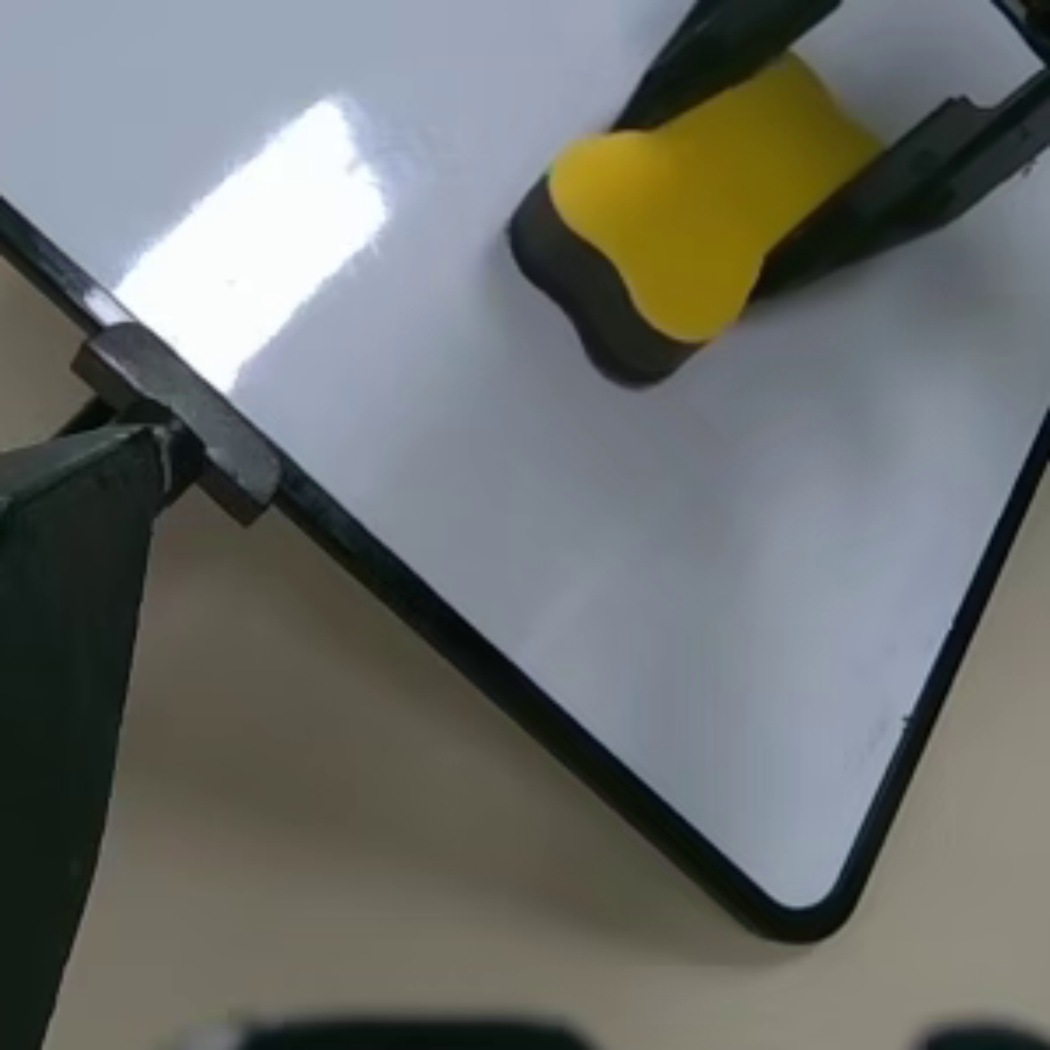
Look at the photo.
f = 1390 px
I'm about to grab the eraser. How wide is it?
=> Looks like 31 mm.
